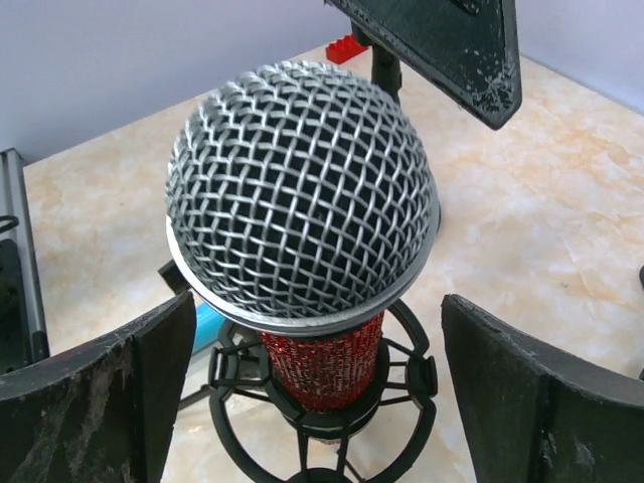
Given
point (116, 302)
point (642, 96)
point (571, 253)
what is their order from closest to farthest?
point (571, 253)
point (116, 302)
point (642, 96)

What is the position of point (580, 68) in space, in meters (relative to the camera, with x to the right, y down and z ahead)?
(0.361, -0.241, 0.597)

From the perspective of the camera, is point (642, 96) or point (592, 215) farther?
point (642, 96)

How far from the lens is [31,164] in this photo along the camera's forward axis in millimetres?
621

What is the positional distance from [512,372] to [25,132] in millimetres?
752

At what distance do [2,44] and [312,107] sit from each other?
678mm

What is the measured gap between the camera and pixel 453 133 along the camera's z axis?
54.4 cm

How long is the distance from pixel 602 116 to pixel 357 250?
58.9 centimetres

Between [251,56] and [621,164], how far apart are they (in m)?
0.569

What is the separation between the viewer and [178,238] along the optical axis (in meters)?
0.080

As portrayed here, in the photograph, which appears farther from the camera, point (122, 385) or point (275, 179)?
point (122, 385)

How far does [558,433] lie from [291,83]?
7.7 cm

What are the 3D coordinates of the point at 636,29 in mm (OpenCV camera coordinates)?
(379, -255, 512)

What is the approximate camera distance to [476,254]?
16.65 inches

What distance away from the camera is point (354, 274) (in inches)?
3.04

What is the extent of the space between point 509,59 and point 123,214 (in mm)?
494

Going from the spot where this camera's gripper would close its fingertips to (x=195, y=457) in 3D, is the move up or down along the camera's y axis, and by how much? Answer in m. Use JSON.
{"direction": "down", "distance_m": 0.147}

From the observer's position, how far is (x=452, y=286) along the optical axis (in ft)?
1.323

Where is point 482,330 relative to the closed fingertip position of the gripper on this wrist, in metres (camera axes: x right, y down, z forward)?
(0.042, 0.001, -0.039)

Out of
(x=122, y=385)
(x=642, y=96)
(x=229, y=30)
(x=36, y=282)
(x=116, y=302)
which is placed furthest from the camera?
(x=229, y=30)

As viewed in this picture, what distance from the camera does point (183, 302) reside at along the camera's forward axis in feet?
0.450

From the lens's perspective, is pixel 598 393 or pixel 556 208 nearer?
pixel 598 393

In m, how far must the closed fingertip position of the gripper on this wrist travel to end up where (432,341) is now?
0.251

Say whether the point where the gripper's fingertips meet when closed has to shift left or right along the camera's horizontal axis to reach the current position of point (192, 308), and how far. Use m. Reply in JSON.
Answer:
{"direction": "left", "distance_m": 0.042}

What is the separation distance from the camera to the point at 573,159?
488mm

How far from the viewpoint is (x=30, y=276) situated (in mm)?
477

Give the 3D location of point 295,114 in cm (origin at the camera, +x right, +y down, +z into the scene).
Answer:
(-0.5, -2.2, 7.4)
